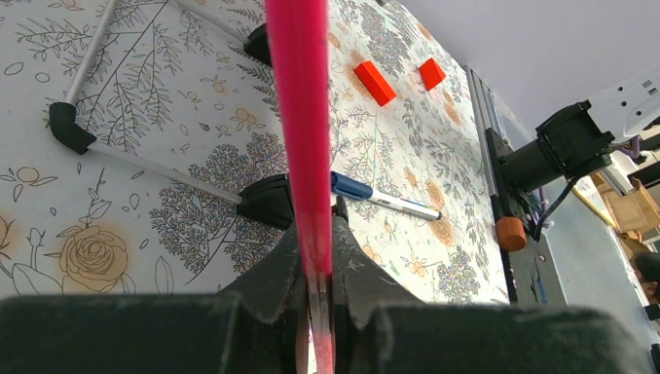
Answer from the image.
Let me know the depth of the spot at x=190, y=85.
26 cm.
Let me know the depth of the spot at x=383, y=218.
34 cm.
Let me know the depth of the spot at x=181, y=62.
27 cm.
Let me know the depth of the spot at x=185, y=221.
21 cm.
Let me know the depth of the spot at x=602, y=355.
3 cm.
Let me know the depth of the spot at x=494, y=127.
73 cm.
